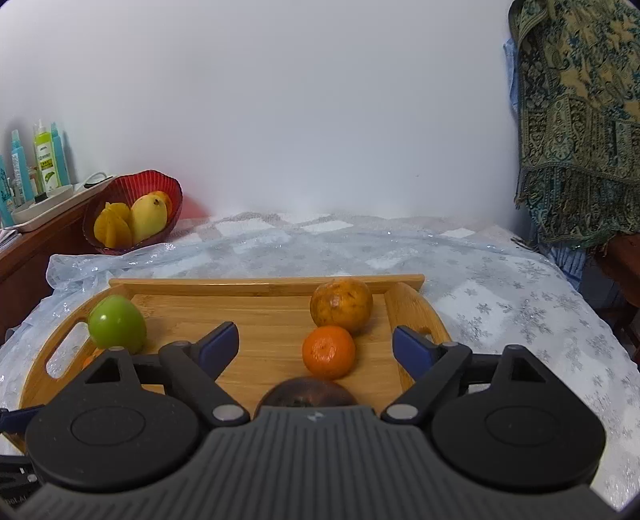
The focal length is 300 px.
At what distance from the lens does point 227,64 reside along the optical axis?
48.4 cm

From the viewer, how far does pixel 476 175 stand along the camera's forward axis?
0.543 metres

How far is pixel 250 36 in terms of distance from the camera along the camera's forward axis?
455 mm

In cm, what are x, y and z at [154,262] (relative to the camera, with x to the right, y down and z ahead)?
(-24.4, 1.0, 40.1)

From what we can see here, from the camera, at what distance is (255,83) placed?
1.653 feet

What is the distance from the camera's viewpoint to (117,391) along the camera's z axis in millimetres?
55

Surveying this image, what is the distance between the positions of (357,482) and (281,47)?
0.612 meters

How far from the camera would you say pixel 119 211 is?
1.351 feet

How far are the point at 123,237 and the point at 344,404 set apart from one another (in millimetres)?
464

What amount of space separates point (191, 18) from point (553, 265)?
2.683 feet

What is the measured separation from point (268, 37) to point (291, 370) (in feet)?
1.847

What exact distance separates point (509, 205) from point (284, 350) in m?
0.589

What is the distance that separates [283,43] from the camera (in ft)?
1.507

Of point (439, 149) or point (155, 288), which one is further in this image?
point (439, 149)

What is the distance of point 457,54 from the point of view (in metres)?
0.432

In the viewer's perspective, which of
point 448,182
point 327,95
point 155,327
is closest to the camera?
point 155,327

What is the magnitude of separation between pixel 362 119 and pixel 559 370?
51.1 cm

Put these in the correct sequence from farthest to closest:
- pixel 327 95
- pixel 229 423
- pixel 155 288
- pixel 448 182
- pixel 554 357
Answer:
pixel 448 182 > pixel 327 95 > pixel 155 288 > pixel 554 357 > pixel 229 423

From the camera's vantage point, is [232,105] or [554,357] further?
[232,105]

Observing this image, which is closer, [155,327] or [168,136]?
[155,327]

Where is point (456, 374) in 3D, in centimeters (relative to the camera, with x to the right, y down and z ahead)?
(3.9, 3.3, 7.3)

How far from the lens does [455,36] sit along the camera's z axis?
41.3 centimetres

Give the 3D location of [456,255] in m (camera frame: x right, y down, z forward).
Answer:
(0.195, 0.000, 0.387)
